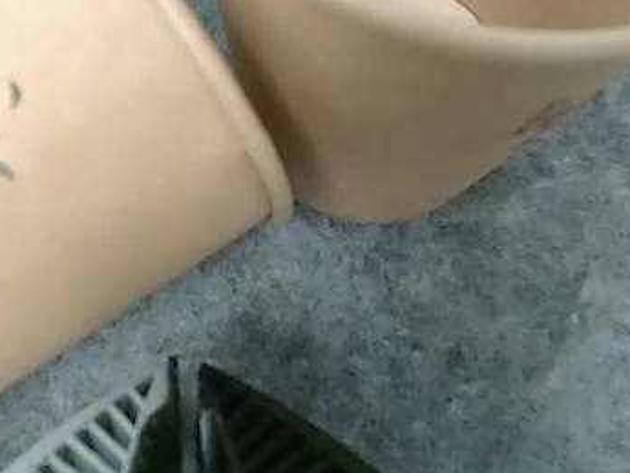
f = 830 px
Find the depth of the spot at pixel [420, 367].
5.7 inches
Find the depth of the spot at pixel [256, 329].
5.6 inches
Find the depth of the spot at pixel [174, 198].
4.1 inches
Find the depth of the spot at pixel [125, 44].
3.6 inches
Find the depth of the spot at pixel [81, 8].
3.6 inches
Find the depth of the spot at pixel [161, 346].
5.5 inches
Please report the distance between the lens and the spot at pixel [97, 46].
3.6 inches
